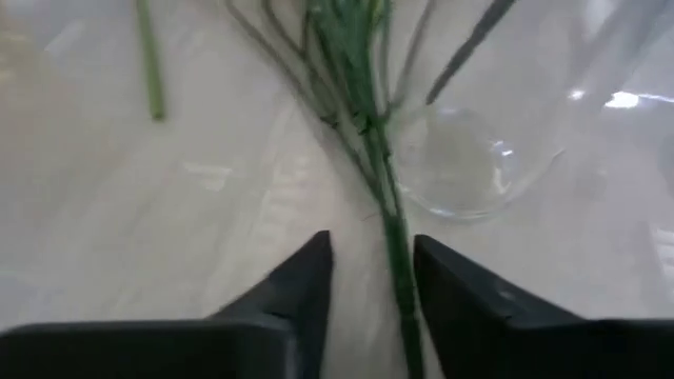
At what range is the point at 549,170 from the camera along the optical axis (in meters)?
0.12

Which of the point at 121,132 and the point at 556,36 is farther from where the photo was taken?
the point at 556,36

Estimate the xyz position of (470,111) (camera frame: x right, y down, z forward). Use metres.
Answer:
(0.051, -0.032, 0.133)

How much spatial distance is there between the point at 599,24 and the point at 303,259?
18.3 centimetres

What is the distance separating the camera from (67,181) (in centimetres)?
11.1

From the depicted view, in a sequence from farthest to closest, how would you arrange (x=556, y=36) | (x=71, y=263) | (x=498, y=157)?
(x=556, y=36), (x=498, y=157), (x=71, y=263)

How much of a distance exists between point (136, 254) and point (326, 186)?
0.06 meters

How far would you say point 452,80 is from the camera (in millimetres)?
140

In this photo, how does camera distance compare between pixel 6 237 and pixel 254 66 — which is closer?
pixel 6 237

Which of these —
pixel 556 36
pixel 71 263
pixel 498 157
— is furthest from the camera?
pixel 556 36

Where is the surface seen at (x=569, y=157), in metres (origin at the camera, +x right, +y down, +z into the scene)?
(0.087, -0.013, 0.129)

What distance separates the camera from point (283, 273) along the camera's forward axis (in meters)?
0.08

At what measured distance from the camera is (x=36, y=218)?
4.12 inches

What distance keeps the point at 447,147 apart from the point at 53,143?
5.41 inches

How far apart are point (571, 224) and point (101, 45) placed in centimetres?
18.9

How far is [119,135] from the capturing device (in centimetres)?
11.9

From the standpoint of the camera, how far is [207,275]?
9.9 cm

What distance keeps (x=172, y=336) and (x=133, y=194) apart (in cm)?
9.1

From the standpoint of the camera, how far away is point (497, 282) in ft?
0.24

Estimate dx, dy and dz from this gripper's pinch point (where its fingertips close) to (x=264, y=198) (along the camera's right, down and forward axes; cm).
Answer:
(-3.4, -1.7, 0.0)

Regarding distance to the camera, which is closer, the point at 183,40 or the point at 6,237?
the point at 6,237

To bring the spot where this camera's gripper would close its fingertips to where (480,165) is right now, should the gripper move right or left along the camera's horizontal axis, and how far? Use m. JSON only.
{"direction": "right", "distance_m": 0.040}

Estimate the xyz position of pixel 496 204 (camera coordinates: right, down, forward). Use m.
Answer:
(0.053, 0.004, 0.116)

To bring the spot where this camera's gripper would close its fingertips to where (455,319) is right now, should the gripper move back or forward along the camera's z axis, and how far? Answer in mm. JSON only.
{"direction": "back", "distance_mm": 34}

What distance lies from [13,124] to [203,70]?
0.219ft

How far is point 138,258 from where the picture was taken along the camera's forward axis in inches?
4.03

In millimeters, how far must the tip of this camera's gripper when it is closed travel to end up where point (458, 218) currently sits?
31
